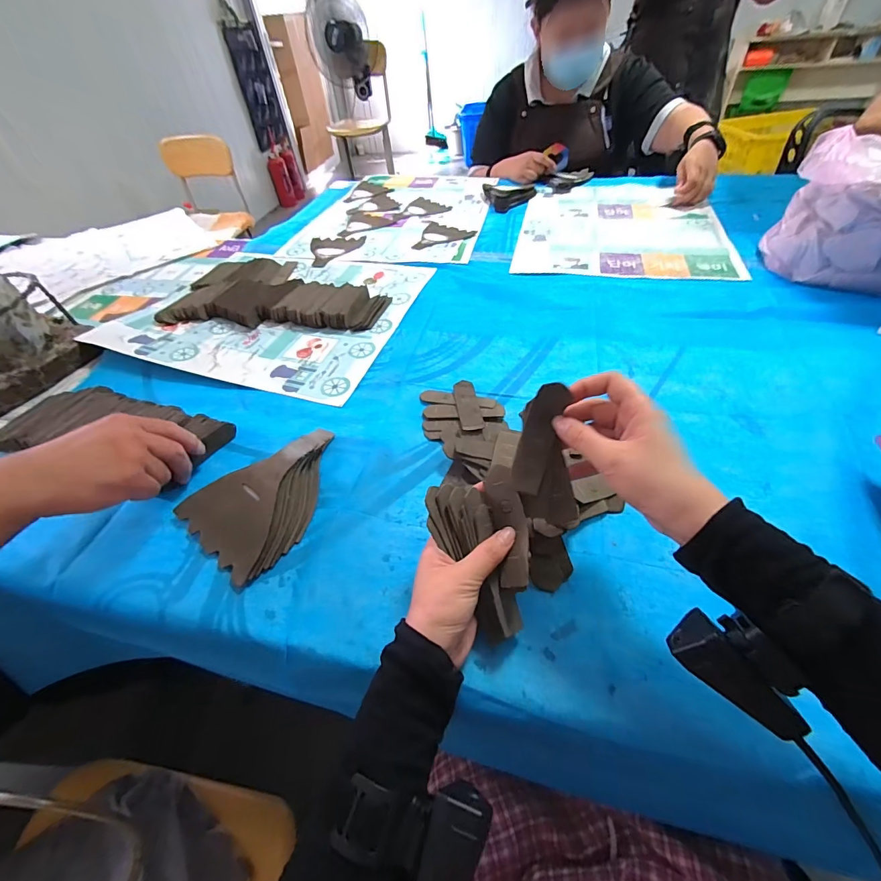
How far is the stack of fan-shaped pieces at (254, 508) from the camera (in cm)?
41.9
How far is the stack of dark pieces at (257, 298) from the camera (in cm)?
72.3
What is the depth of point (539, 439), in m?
0.312
